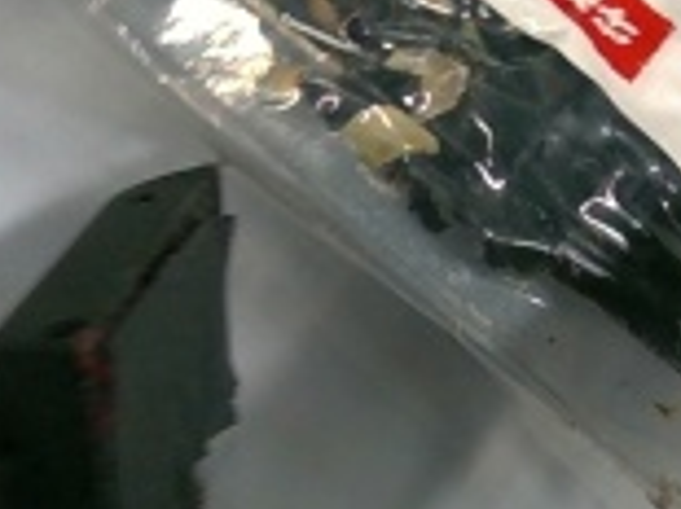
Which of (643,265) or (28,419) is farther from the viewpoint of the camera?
(643,265)

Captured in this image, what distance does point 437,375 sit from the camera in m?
0.117

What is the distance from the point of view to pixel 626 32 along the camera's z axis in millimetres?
109

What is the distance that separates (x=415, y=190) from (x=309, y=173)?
1.1cm

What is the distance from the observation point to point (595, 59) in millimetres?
106

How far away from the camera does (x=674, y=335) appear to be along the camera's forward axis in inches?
3.69

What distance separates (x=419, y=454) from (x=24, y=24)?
0.216 feet

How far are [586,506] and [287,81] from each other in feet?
0.220

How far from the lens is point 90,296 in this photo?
2.75 inches

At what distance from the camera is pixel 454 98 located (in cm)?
9.9

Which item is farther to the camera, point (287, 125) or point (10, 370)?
point (287, 125)

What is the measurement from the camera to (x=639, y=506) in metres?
0.126

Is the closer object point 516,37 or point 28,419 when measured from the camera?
point 28,419

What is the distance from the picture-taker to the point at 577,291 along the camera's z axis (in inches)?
3.81

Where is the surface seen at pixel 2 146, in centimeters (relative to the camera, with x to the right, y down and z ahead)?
(-3.5, -1.1, 10.0)

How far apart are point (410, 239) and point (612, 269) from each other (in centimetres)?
2.2

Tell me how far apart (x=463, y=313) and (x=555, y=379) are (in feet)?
0.039

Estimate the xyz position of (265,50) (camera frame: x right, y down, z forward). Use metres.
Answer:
(-0.008, -0.021, 0.098)

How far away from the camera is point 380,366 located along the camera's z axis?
114mm

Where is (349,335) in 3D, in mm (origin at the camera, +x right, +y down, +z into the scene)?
(1, 9, 113)
